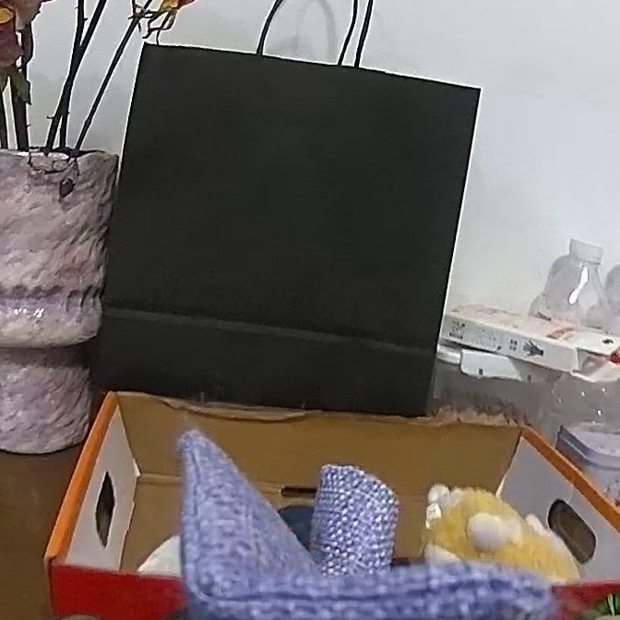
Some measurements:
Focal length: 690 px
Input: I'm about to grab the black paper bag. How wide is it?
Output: 256 millimetres
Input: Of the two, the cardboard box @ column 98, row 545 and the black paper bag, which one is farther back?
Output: The black paper bag is more distant.
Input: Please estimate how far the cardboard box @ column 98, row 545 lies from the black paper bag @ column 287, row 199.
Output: My estimate is 278 millimetres.
